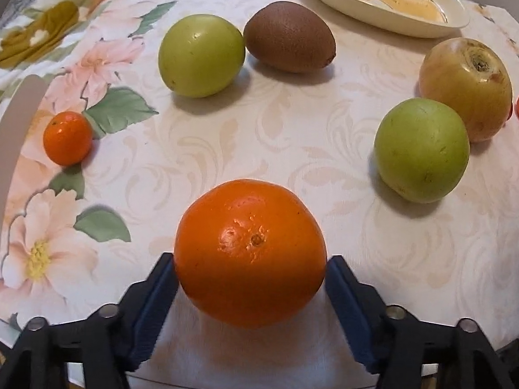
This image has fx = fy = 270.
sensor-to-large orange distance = 8.5 centimeters
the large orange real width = 5.5 centimeters
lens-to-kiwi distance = 14.9 centimeters
